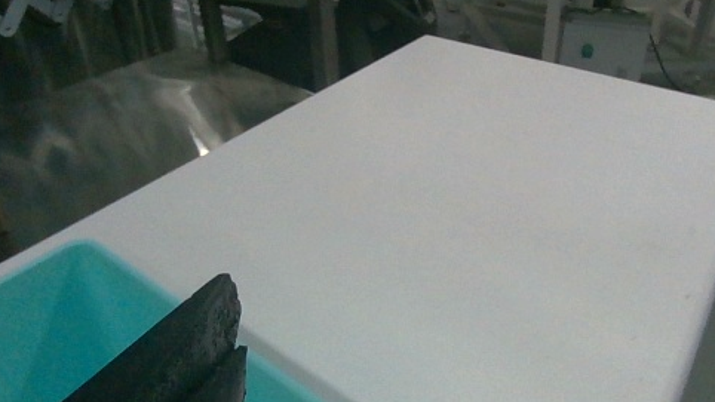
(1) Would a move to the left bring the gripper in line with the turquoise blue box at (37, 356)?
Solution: yes
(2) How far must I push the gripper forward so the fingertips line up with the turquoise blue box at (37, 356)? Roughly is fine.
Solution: Roughly 15 centimetres ahead of the tips.
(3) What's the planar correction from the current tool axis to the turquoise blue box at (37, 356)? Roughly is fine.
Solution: Move 23 centimetres left and 20 centimetres down.
